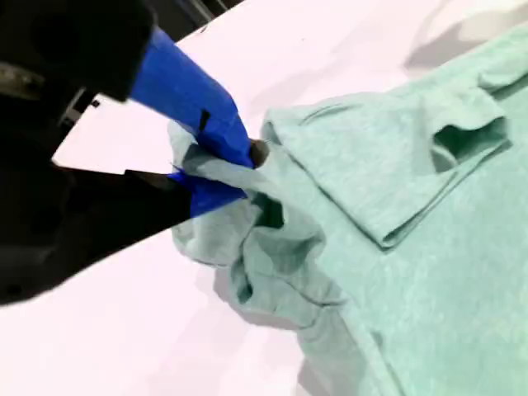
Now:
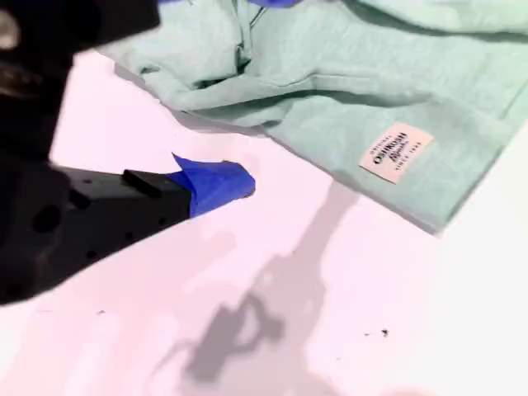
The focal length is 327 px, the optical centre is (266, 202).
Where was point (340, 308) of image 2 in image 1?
out of view
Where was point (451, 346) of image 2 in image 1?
out of view
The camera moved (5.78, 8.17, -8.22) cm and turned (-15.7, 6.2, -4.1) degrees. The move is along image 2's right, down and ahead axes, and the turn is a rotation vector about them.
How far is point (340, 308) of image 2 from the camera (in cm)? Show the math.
In image 1: out of view, so can't triangulate
Depth ≈ 12.9 cm
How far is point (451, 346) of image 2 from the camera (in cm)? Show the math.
In image 1: out of view, so can't triangulate
Depth ≈ 10.7 cm
